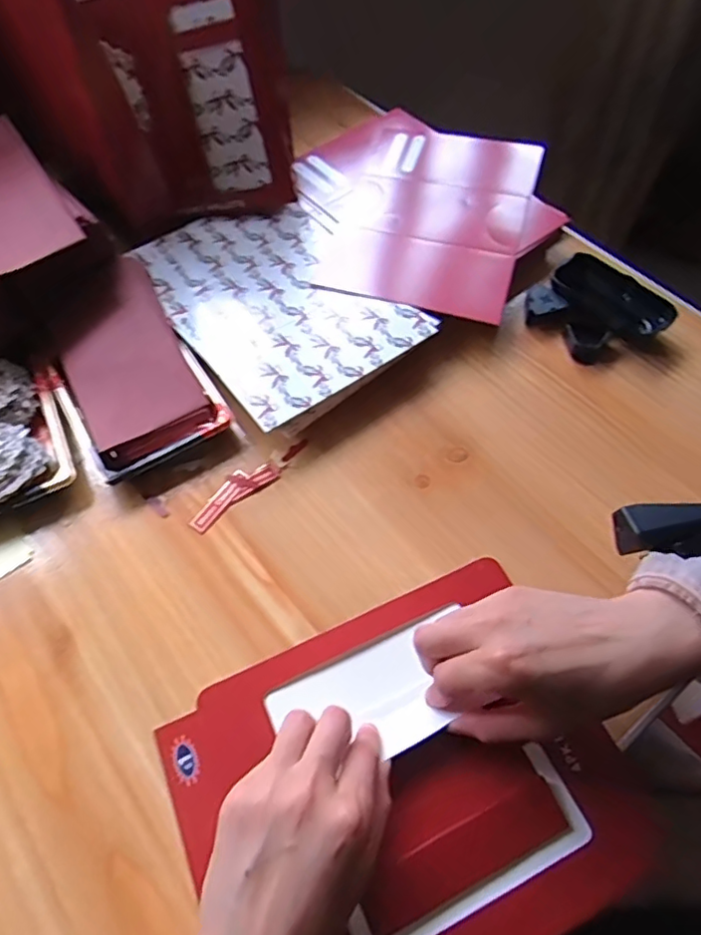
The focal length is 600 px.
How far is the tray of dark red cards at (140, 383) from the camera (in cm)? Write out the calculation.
Opposite edges: (93, 278), (179, 451)
Actual size ≈ 16.6 cm
Size in the image = √((179 - 93)² + (451 - 278)²) = 193 px
Distance from the camera = focal length · actual size / size in the image = 600 · 16.6 / 193 = 51.6 cm
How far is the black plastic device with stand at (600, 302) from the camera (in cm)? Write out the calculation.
Opposite edges: (557, 268), (654, 338)
Actual size ≈ 11.0 cm
Size in the image = √((654 - 557)² + (338 - 268)²) = 120 px
Distance from the camera = focal length · actual size / size in the image = 600 · 11.0 / 120 = 55.0 cm
